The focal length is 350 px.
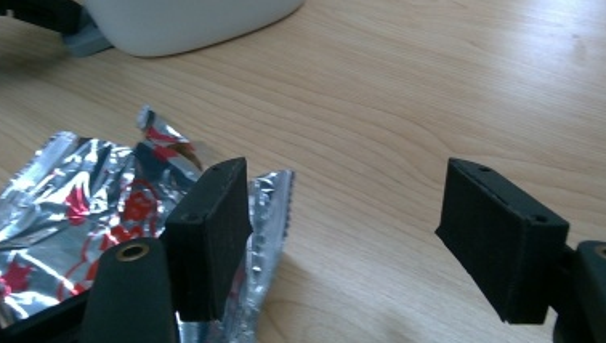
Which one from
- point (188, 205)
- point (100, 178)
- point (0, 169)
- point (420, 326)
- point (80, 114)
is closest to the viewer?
point (188, 205)

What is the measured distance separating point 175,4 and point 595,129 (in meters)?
0.276

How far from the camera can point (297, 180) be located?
18.7 cm

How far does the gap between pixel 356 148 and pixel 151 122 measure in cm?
12.0

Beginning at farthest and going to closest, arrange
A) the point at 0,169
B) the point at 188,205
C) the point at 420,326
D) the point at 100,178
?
the point at 0,169 → the point at 100,178 → the point at 420,326 → the point at 188,205

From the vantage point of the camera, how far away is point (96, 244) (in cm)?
15.4

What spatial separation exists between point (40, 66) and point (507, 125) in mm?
342

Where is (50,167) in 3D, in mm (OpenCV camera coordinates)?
(-128, -2, 179)

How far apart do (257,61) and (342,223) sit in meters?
0.149

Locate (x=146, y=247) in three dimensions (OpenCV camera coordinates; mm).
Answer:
(-30, 15, 68)

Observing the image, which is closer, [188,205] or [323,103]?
[188,205]

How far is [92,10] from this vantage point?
0.813 feet

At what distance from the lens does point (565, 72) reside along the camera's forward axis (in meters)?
0.221

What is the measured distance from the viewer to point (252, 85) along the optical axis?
9.48 inches

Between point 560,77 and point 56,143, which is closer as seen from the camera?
point 56,143

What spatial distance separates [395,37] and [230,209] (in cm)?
22.7

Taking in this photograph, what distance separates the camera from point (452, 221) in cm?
9.6

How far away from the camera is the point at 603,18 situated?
0.835 ft

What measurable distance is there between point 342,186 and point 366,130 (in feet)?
0.141

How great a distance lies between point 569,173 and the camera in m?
0.174

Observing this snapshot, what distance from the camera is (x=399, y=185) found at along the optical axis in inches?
7.08

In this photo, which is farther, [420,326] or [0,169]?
[0,169]

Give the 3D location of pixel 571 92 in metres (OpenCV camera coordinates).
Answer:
(0.168, -0.050, 0.210)
